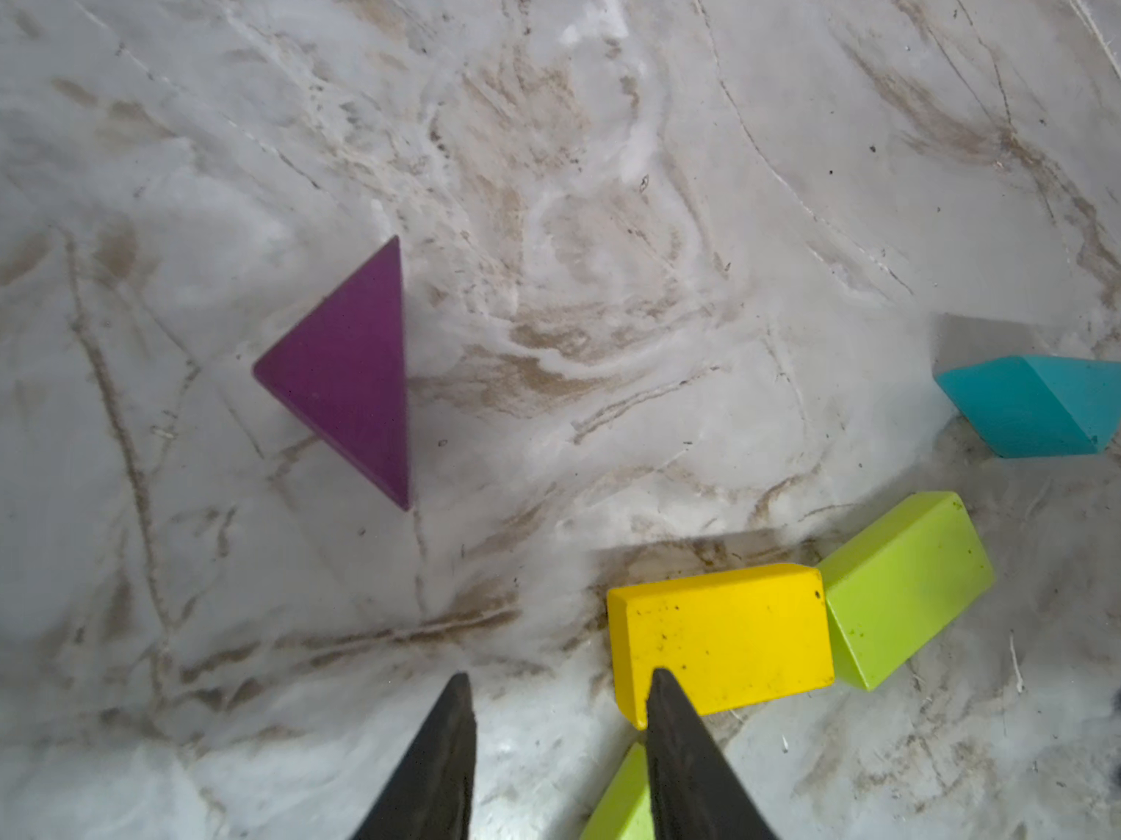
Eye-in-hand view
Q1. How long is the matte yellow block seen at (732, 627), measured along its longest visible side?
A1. 6.2 centimeters.

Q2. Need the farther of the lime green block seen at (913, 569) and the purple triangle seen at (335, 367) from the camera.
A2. The lime green block.

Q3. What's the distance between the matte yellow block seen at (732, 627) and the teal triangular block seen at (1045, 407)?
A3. 12.5 centimeters.

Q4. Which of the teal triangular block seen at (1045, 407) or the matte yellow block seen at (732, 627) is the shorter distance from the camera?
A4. The matte yellow block.

